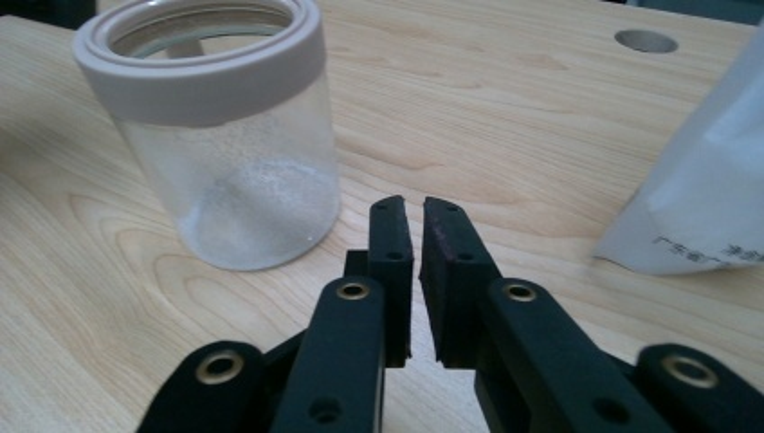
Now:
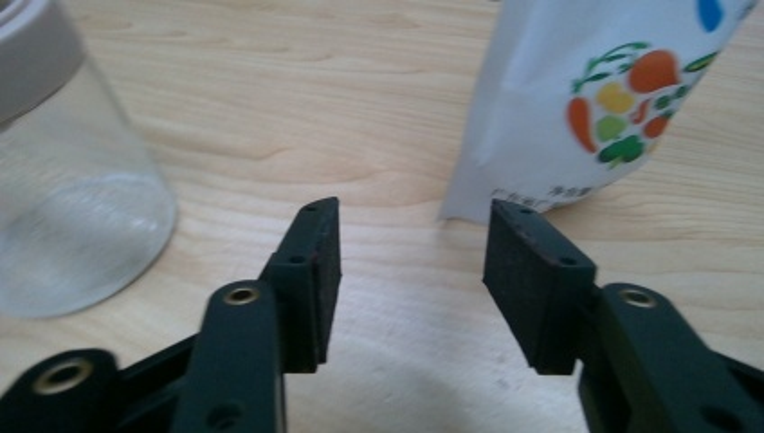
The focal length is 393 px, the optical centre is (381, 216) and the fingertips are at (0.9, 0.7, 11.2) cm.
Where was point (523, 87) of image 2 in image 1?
[729, 142]
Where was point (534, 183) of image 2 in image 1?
[709, 238]
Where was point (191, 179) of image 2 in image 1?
[352, 176]
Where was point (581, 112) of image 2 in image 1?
out of view
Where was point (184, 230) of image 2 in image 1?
[345, 219]
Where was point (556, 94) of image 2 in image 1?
[758, 156]
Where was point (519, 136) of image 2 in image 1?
[707, 189]
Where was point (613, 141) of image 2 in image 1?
out of view
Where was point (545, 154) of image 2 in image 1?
[731, 211]
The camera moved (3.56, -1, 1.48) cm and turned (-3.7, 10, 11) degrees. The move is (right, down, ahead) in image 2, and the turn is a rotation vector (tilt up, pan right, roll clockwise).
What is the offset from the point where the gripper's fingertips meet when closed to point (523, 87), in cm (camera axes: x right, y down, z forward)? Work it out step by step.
Match in image 1: (729, 142)
Lens distortion: small
Corrected for the turn = (729, 142) rotated by (3.7, -10, -11) degrees = (608, 73)
Shift in x = 608 − 523 = 85 px
Pixels from centre = 608 − 381 = 227 px
Depth = (focal length × move right − pixels from centre × move ahead) ÷ shift = (393 × 3.56 − 227 × 1.48) ÷ 85 = (1399.08 − 335.96) ÷ 85 = 1063.12 ÷ 85 = 12.5 cm
Right of the camera = (x − centre x) × depth ÷ focal length = (523 − 381) × 12.5 ÷ 393 = 4.5 cm
Down from the camera = (y − centre y) × depth ÷ focal length = (87 − 216) × 12.5 ÷ 393 = -4.1 cm
Offset = (right, down, depth) − fingertips = (4.5, -4.1, 12.5) − (0.9, 0.7, 11.2) = (3.6, -4.8, 1.3) cm
If I closed now, would that point be between the fingertips? no
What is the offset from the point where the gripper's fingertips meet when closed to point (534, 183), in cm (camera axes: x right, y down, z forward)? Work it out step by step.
Match in image 1: (709, 238)
Lens distortion: small
Corrected for the turn = (709, 238) rotated by (3.7, -10, -11) degrees = (604, 162)
Shift in x = 604 − 534 = 70 px
Pixels from centre = 604 − 381 = 223 px
Depth = (focal length × move right − pixels from centre × move ahead) ÷ shift = (393 × 3.56 − 223 × 1.48) ÷ 70 = (1399.08 − 330.04) ÷ 70 = 1069.04 ÷ 70 = 15.3 cm
Right of the camera = (x − centre x) × depth ÷ focal length = (534 − 381) × 15.3 ÷ 393 = 6.0 cm
Down from the camera = (y − centre y) × depth ÷ focal length = (183 − 216) × 15.3 ÷ 393 = -1.3 cm
Offset = (right, down, depth) − fingertips = (6.0, -1.3, 15.3) − (0.9, 0.7, 11.2) = (5.1, -2.0, 4.1) cm
If I closed now, would that point be between the fingertips? no
